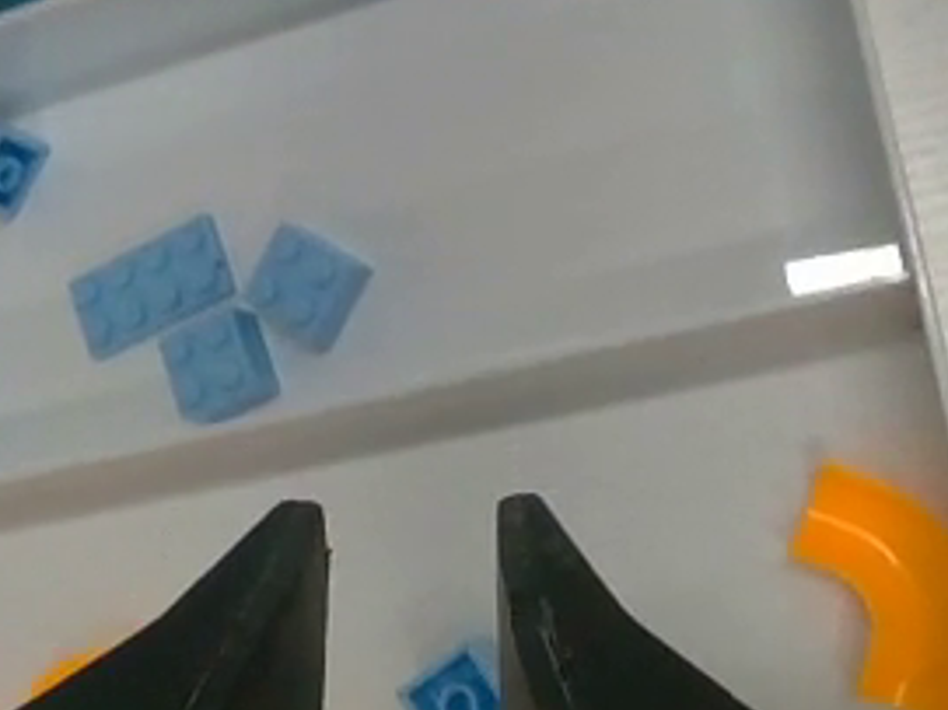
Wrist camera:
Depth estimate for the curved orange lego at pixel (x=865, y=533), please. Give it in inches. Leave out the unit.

8

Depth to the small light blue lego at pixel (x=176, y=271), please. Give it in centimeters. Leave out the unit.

26

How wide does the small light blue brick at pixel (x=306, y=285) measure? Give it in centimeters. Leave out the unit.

2

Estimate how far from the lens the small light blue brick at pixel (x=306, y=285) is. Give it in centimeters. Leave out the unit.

24

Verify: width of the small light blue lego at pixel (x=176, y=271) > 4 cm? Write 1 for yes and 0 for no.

0

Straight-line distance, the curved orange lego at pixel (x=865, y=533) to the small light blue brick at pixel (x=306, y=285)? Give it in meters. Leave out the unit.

0.10

